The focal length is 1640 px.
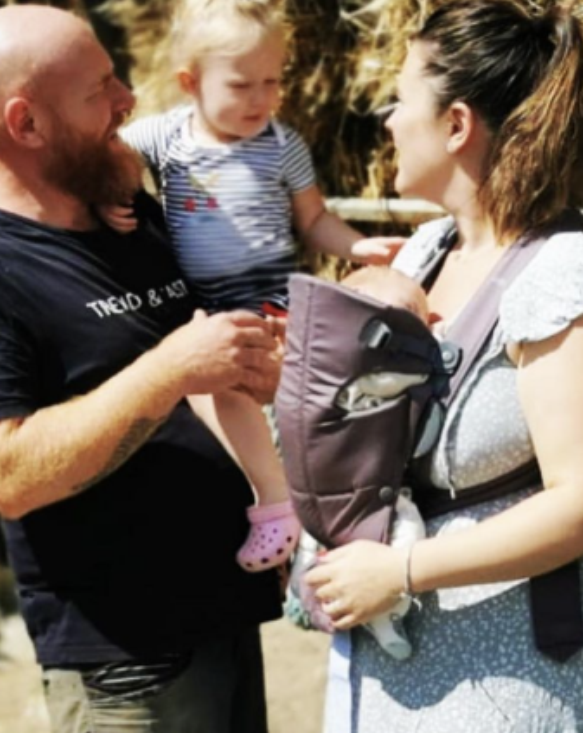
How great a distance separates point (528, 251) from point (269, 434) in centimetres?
65

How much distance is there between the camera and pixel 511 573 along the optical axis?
210cm

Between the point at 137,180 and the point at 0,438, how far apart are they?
53 cm

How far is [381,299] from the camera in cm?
219

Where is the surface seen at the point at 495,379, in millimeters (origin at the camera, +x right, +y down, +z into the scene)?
(266, 17, 2144)

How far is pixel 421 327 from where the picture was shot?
2125 millimetres

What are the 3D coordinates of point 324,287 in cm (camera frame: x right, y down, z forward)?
(4, -10, 212)

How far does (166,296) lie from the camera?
8.91 feet

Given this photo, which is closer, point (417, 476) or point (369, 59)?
point (417, 476)

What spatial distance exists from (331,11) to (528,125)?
3.62 feet

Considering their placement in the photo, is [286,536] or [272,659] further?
[272,659]

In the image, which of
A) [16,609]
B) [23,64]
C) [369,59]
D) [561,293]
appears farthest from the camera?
[16,609]

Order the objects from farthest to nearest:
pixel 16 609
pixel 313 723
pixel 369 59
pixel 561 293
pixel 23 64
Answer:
pixel 16 609 → pixel 313 723 → pixel 369 59 → pixel 23 64 → pixel 561 293

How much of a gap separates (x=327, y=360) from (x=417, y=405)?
0.14 m

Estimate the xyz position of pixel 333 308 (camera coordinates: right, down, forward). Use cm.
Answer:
(5, -7, 212)

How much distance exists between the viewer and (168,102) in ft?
11.4

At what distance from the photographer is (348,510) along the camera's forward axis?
2193mm

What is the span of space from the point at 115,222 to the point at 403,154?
1.98ft

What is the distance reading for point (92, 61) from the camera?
2.58 meters

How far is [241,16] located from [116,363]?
0.67 meters

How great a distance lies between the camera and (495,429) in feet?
7.03

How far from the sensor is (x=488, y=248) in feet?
7.35

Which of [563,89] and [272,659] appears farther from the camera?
[272,659]
